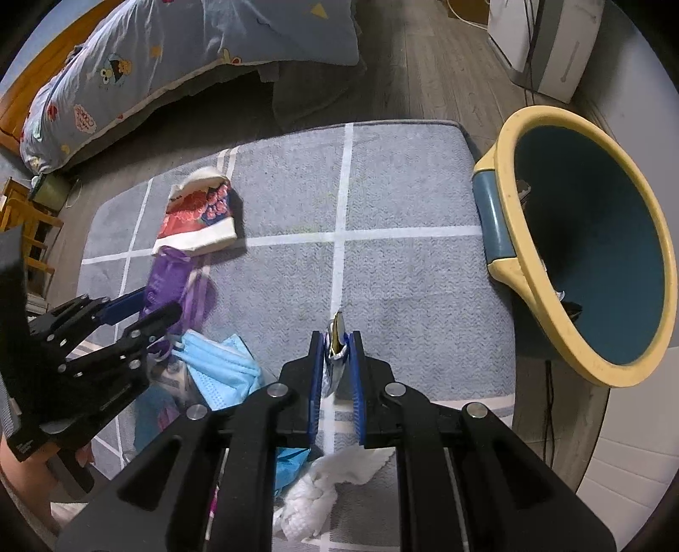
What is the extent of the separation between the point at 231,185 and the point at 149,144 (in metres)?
0.834

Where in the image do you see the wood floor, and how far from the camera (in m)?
(425,64), 0.546 m

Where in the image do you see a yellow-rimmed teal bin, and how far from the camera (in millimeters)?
[552, 297], 113 millimeters

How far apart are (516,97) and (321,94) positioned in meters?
0.553

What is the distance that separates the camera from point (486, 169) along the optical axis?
15.0cm

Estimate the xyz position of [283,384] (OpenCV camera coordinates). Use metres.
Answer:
(-0.018, 0.036, 0.082)

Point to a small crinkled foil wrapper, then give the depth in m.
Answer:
[335,353], 0.116 m

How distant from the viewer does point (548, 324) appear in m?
0.114

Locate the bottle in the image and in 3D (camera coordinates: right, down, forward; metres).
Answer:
(166, 280), at (-0.130, 0.002, 0.169)

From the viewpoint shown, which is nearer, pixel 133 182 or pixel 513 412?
pixel 513 412

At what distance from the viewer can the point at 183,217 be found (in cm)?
20.4

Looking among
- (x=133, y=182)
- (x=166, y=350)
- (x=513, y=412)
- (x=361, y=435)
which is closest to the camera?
(x=361, y=435)

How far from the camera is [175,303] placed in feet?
0.558

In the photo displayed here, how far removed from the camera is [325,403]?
159 mm

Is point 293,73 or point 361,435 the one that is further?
point 293,73

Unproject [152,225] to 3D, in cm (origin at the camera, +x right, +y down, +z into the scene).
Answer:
(-20.5, -5.8, 23.5)

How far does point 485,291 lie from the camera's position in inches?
6.05

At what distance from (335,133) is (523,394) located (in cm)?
45.6

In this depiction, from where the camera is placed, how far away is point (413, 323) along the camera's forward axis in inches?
6.32

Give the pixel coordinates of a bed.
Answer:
(170, 55)

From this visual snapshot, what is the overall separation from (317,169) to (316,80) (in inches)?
17.26

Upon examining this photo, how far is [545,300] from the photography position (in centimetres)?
11.4

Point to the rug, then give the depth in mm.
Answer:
(403, 276), 169 mm
